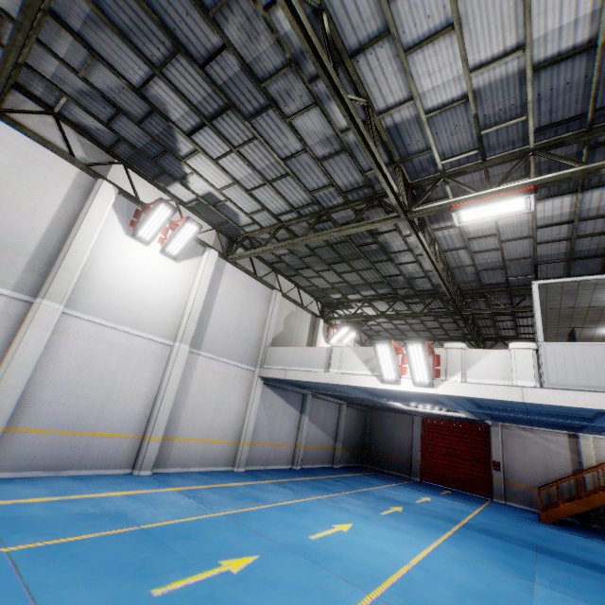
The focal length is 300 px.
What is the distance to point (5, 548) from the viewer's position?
173 inches

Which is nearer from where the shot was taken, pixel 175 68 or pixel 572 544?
pixel 175 68

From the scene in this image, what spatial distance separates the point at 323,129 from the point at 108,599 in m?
9.32

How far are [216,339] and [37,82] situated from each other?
898cm

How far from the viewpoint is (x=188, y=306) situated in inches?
434

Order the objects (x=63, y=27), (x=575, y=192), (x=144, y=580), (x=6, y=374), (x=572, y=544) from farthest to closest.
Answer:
1. (x=572, y=544)
2. (x=575, y=192)
3. (x=6, y=374)
4. (x=63, y=27)
5. (x=144, y=580)

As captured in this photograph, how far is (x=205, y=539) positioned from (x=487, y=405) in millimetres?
9737

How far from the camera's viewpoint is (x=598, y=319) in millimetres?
10055

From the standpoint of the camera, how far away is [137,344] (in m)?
9.65

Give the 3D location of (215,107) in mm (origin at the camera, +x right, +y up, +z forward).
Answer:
(-2160, 4822, 7473)

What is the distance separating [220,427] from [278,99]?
11152 millimetres

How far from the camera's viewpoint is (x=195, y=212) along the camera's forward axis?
11734 millimetres

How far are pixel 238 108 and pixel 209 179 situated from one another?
10.0 feet

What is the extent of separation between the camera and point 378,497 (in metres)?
12.1

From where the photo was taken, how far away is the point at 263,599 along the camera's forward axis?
4309 millimetres

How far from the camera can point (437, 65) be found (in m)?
5.83

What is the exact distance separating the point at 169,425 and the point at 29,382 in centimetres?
420

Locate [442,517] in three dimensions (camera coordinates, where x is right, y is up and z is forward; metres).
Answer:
(5.03, -7.70, 10.84)

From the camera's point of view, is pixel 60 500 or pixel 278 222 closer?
pixel 60 500

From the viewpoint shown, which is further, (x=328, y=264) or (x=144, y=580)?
(x=328, y=264)

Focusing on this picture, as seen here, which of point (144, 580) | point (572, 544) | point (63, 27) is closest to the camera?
point (144, 580)

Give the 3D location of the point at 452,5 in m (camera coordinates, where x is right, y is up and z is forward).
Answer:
(2.44, 4.85, 4.93)

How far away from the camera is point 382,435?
21.1m
